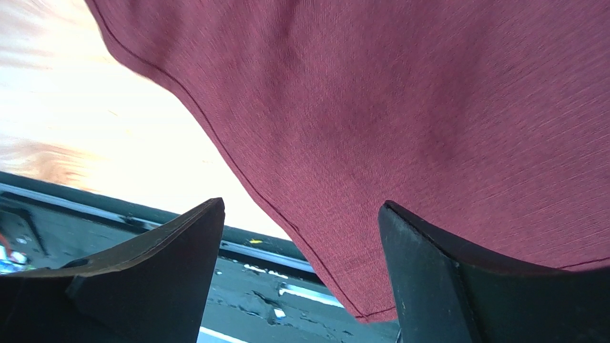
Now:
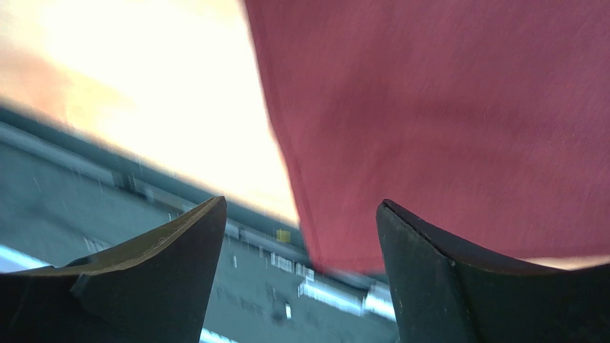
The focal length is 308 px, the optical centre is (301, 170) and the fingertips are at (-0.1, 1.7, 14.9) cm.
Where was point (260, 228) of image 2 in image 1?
[238, 241]
